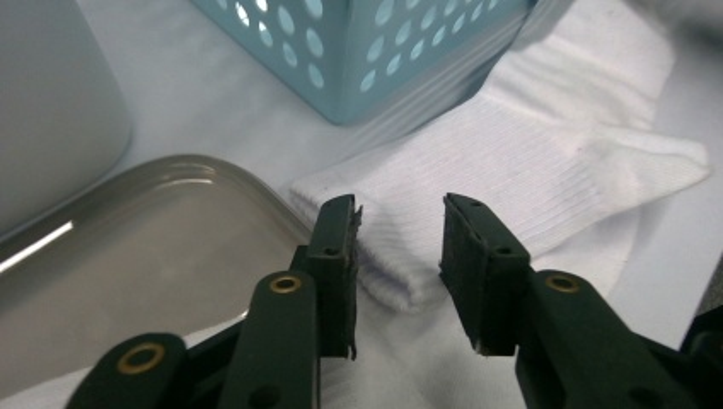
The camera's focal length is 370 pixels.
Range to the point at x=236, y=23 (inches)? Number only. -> 6.3
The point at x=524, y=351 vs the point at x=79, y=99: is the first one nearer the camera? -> Yes
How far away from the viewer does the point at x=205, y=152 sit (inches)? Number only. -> 5.7
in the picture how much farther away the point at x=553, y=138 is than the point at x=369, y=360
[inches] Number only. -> 1.8
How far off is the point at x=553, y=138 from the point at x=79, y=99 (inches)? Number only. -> 6.9
